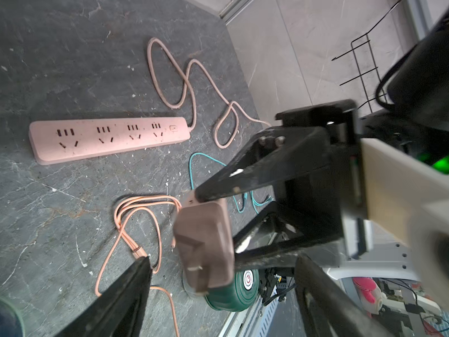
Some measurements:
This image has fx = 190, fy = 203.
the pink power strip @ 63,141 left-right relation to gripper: Left
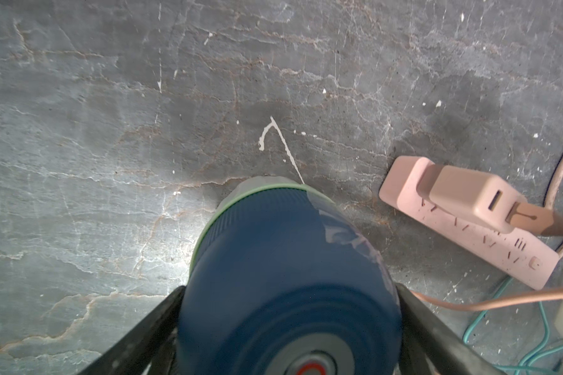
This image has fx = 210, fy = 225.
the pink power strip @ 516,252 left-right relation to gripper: Right
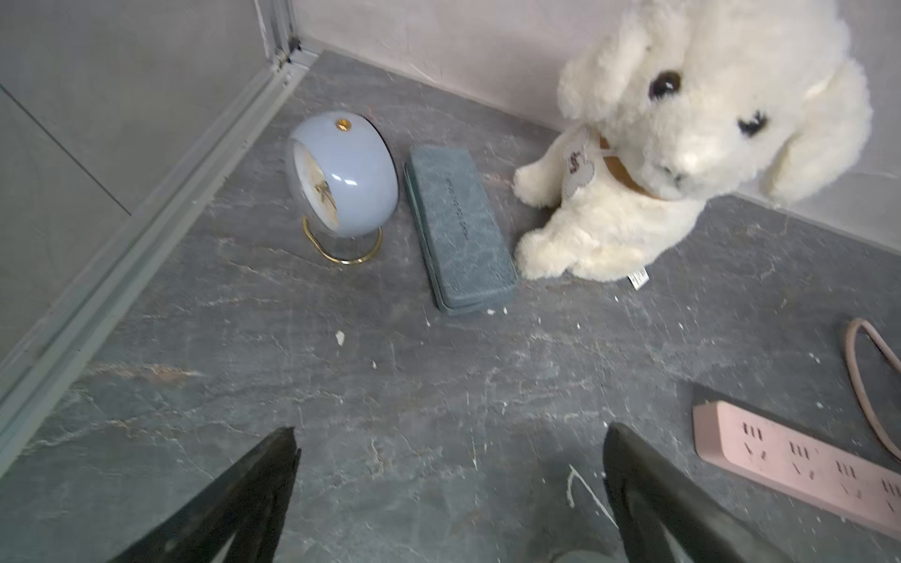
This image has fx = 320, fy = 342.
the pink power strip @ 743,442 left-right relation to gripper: Right
